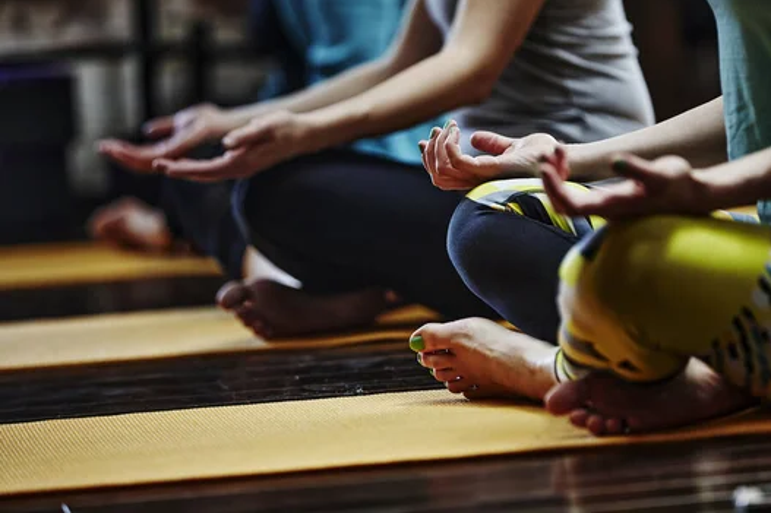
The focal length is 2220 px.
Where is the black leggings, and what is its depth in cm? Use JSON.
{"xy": [356, 230], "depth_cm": 254.8}
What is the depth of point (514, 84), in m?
2.386
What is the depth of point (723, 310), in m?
1.812
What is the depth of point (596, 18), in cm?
235.3
